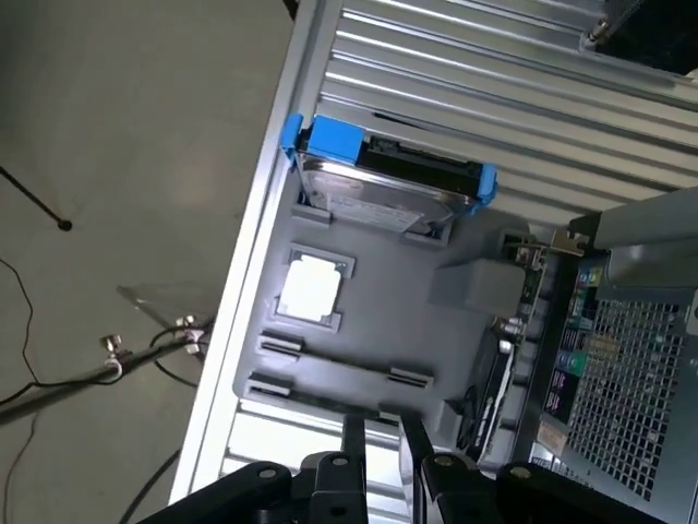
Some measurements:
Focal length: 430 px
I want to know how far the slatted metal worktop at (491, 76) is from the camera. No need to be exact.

Maybe 39 cm.

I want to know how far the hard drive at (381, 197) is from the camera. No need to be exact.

Maybe 25 cm.

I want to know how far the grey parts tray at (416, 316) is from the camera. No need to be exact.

Maybe 37 cm.

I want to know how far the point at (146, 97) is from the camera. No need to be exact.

Maybe 125 cm.

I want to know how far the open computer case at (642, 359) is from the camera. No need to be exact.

Maybe 26 cm.

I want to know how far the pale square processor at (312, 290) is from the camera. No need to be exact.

Maybe 35 cm.

